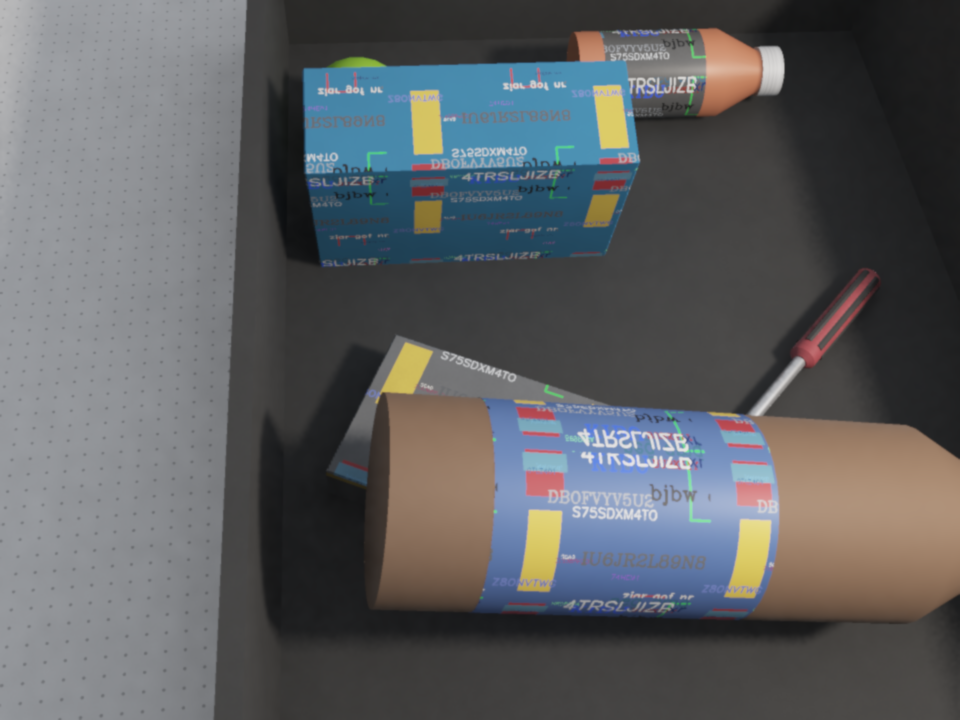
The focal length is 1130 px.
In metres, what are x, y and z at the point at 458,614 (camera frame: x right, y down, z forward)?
(-0.010, 0.119, 0.530)

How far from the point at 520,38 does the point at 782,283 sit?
0.817 ft

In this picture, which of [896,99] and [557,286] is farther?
[896,99]

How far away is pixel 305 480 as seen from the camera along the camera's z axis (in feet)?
1.856

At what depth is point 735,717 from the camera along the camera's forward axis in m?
0.508

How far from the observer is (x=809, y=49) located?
0.762m

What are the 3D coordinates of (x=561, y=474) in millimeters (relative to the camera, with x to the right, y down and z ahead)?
(31, 44, 435)

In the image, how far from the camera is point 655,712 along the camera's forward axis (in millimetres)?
508

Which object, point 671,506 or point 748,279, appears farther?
point 748,279

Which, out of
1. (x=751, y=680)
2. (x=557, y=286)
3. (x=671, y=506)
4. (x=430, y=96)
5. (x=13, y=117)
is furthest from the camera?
(x=13, y=117)

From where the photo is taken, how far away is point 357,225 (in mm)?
597

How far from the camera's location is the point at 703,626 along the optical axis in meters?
0.532

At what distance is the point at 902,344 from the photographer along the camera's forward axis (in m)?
0.628

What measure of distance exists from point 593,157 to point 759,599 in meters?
0.227

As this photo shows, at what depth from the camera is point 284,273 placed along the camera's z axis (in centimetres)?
62.8

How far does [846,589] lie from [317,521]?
0.810 feet

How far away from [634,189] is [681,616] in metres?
0.301

